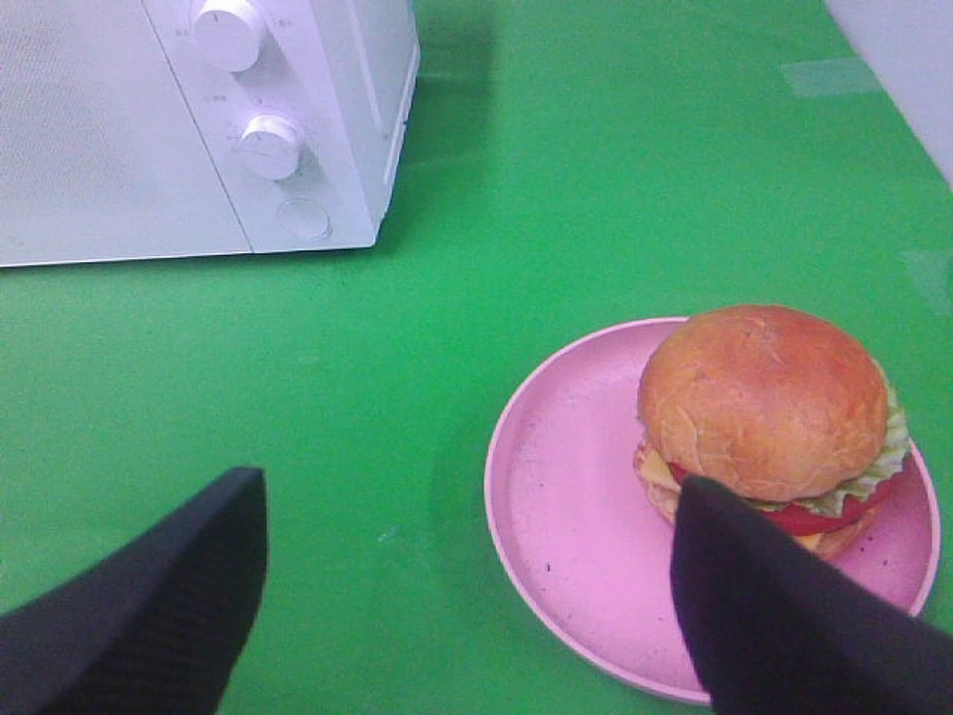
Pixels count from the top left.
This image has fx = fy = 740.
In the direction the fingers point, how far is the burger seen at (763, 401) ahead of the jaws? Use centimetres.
about 16.6 centimetres
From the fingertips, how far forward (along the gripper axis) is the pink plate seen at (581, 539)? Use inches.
about 8.2 inches
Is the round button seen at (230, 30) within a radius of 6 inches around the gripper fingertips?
no
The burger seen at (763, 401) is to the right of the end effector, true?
yes
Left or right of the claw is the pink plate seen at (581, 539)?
right
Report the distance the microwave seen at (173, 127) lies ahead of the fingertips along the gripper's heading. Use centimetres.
about 37.9 centimetres
